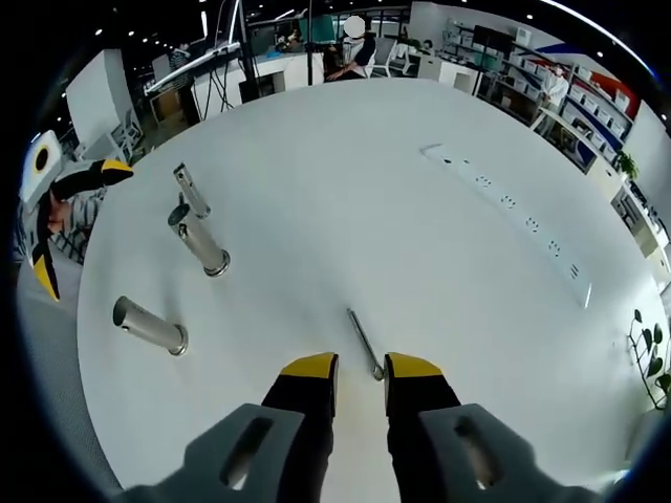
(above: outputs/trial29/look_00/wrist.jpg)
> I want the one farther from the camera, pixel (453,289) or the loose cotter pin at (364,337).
pixel (453,289)
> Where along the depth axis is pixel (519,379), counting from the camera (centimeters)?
approximately 11.5 cm
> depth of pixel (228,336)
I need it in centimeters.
approximately 13.6 cm
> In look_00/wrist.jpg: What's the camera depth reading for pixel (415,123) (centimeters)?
approximately 33.2 cm
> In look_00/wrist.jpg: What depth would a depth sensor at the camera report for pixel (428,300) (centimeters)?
approximately 15.5 cm
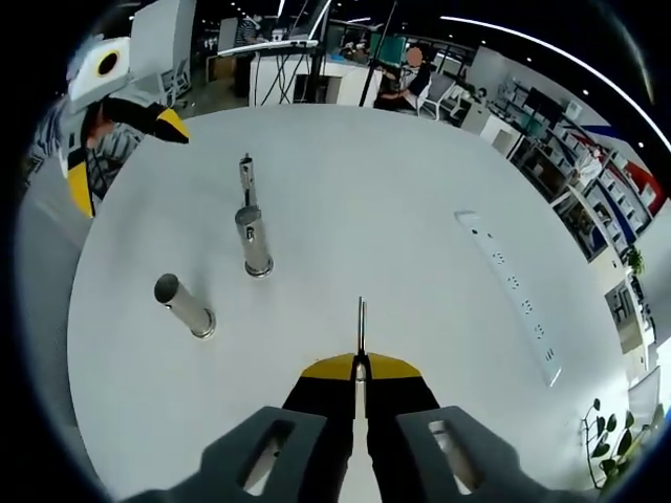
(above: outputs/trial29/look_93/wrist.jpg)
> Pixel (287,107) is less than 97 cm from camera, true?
yep
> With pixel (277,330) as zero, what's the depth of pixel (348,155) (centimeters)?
approximately 17.3 cm
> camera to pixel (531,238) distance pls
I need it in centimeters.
approximately 34.6 cm
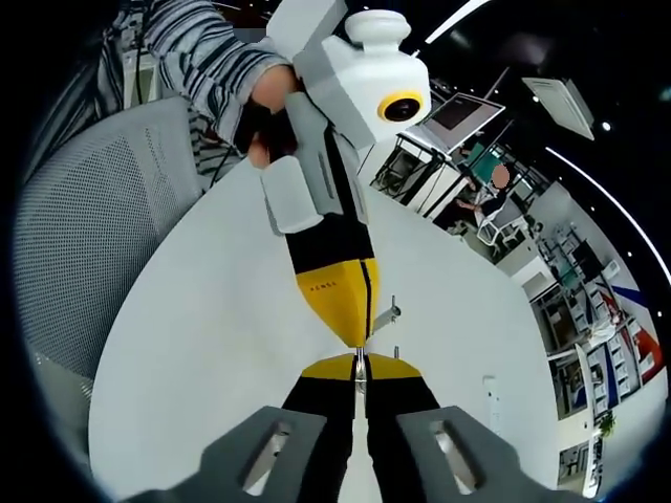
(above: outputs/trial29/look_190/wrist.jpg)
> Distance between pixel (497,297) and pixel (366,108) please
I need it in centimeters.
approximately 68.3 cm
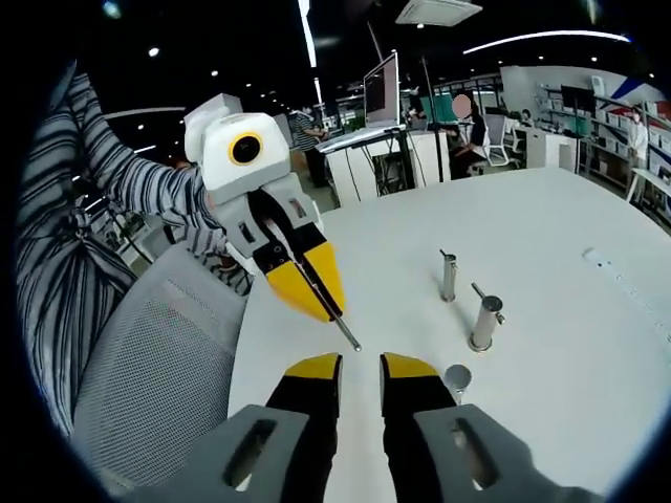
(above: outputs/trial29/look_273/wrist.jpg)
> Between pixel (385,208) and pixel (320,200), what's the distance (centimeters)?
approximately 269.6 cm
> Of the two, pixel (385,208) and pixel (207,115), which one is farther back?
pixel (385,208)
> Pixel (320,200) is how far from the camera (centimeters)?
approximately 307.8 cm
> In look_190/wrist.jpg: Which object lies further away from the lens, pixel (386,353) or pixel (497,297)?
pixel (497,297)
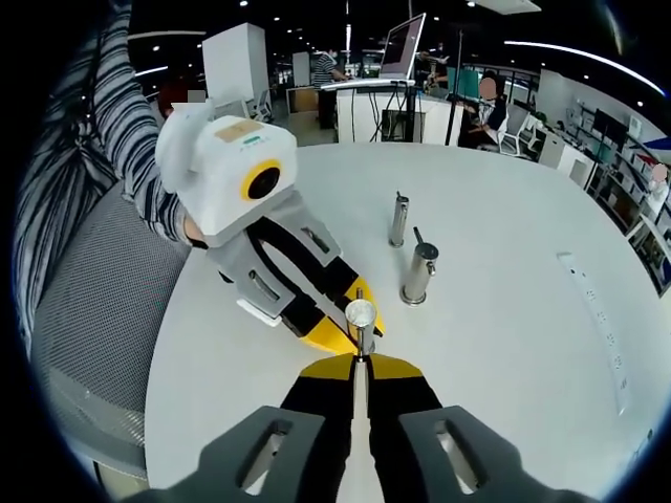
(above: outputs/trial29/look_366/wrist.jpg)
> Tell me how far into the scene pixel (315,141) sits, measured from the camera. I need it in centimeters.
approximately 272.7 cm
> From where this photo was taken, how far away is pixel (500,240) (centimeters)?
approximately 26.7 cm
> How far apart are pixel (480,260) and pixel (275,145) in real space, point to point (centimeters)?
approximately 25.5 cm
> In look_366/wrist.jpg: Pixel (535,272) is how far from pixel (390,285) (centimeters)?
approximately 21.1 cm
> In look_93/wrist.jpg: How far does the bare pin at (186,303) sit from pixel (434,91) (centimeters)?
approximately 268.2 cm
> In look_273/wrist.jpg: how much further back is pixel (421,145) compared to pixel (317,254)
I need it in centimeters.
approximately 162.3 cm
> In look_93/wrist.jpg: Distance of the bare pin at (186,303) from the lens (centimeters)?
approximately 10.8 cm
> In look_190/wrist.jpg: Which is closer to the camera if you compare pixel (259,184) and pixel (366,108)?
pixel (366,108)
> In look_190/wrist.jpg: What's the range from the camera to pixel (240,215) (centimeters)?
approximately 29.4 cm
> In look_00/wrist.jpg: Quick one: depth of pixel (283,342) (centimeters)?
approximately 13.6 cm
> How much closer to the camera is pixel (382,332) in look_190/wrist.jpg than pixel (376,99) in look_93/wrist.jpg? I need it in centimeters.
155.9 cm
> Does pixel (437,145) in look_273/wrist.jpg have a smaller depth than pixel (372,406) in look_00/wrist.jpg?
nope
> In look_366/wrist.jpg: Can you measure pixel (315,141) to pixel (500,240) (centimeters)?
approximately 298.7 cm
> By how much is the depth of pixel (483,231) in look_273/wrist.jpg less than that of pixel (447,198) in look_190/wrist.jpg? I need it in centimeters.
165.2 cm
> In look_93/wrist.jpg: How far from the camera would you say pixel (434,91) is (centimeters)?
approximately 178.3 cm
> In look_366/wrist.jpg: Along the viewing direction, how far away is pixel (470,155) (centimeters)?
approximately 50.2 cm
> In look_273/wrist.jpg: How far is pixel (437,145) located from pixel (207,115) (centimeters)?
approximately 190.0 cm
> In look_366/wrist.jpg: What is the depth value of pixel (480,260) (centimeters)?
approximately 24.3 cm
